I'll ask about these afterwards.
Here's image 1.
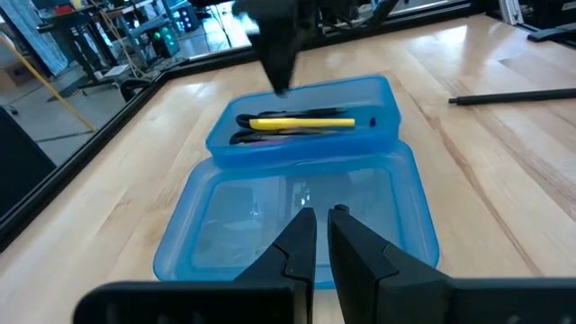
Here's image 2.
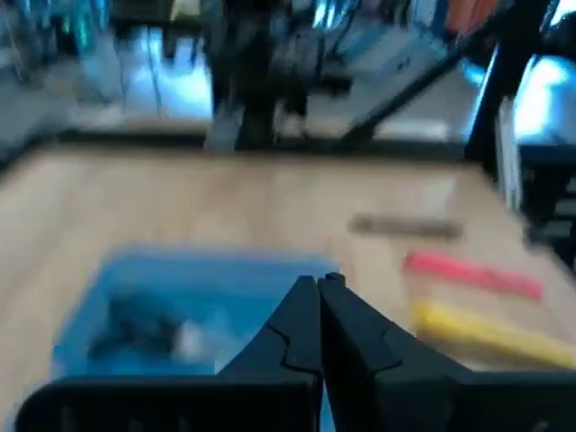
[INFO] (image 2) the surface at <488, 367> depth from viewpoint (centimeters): 32.6
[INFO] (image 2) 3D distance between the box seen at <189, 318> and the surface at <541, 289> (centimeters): 35.5
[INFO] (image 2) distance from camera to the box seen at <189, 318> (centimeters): 35.2
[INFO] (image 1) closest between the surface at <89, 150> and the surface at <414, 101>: surface at <414, 101>
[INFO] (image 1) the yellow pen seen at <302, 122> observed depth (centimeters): 36.2
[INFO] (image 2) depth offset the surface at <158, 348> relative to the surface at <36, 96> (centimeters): -296.8
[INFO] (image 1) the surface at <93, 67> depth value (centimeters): 375.4
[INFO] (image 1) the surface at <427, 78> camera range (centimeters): 42.9
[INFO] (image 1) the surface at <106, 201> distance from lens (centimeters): 35.9
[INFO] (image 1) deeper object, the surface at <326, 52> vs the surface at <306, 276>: surface at <326, 52>
